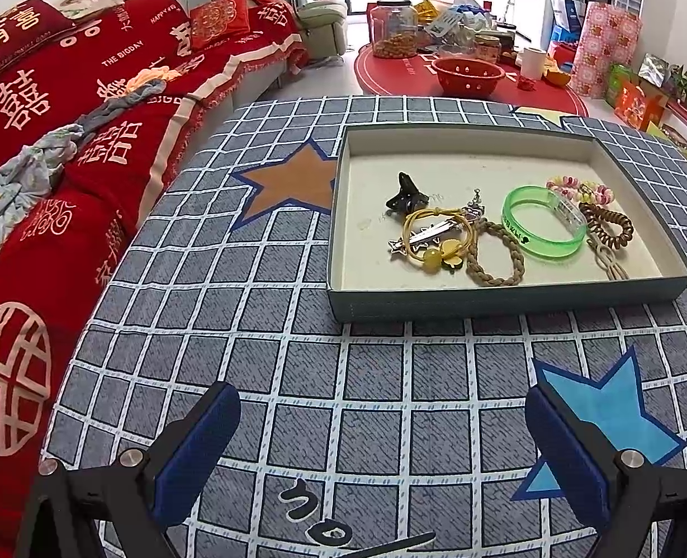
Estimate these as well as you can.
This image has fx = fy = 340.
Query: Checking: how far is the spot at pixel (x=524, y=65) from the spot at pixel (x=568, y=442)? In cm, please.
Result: ~114.7 cm
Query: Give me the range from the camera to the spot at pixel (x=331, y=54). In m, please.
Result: ~2.102 m
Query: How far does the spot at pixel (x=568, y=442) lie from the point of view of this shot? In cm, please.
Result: ~6.8 cm
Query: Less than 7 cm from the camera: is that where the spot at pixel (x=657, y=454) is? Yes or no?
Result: no
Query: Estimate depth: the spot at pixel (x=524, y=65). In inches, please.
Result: ~32.2 in
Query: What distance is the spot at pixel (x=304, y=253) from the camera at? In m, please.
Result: ~0.266 m
